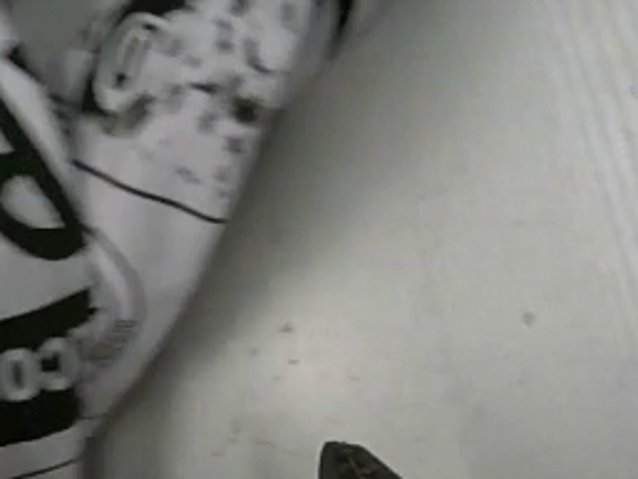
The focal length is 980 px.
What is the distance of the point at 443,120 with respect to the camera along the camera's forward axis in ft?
0.96

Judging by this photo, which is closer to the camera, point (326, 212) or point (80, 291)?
point (80, 291)

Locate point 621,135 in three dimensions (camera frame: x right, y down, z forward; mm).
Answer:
(81, -28, 286)

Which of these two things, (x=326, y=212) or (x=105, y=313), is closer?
(x=105, y=313)

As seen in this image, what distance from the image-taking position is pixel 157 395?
29.0cm

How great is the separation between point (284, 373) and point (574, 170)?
0.10 m

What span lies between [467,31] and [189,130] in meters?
0.09

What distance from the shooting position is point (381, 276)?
0.944 ft

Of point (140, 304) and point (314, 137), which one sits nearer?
point (140, 304)

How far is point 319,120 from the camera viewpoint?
0.981ft

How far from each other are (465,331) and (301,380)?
4.8cm

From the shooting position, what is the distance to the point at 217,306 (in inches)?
11.53

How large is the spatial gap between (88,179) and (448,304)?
0.11 m

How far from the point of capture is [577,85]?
0.952 ft

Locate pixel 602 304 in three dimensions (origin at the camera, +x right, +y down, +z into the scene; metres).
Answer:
(0.076, 0.018, 0.278)

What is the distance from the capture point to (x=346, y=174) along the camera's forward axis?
0.29m

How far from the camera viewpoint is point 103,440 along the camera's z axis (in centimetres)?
29.0

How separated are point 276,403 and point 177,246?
2.29 inches

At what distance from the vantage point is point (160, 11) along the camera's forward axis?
0.26m

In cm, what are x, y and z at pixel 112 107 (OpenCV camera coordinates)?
(-5.5, -3.5, 26.0)
